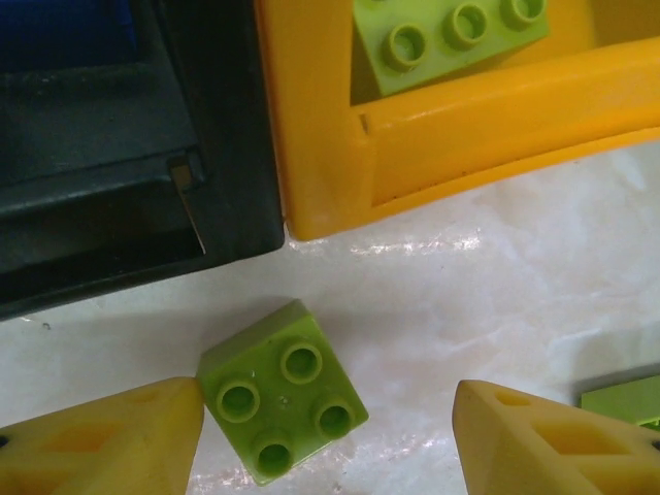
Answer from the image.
Comparing how far the surface at [390, 392] and the orange-yellow bin seen at [320, 155] are from the camera, the nearer is the orange-yellow bin seen at [320, 155].
Seen from the camera, the surface at [179, 190] lies at a depth of 64 mm.
The distance between the lens and the surface at [477, 233] is 124 mm.
Along the camera's viewing axis, the surface at [104, 410] is 74 mm out.
The distance between the camera and the surface at [441, 171] comes out to 79 mm.
Seen from the camera, the surface at [337, 134] lies at a depth of 61 mm.
